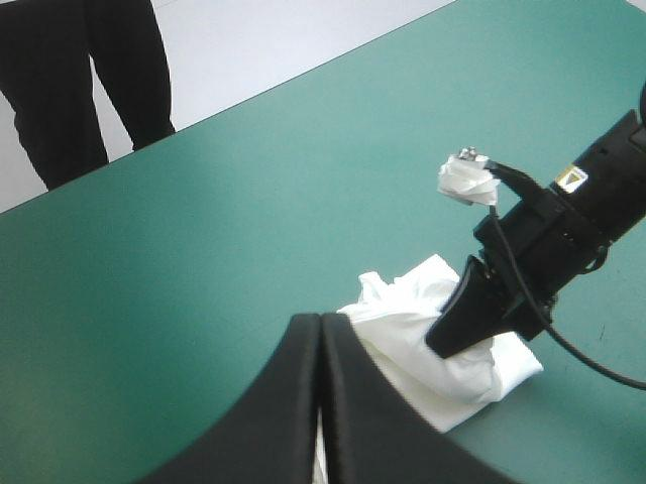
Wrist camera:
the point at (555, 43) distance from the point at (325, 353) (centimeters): 78.5
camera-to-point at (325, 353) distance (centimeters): 9.6
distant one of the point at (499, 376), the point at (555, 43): point at (555, 43)
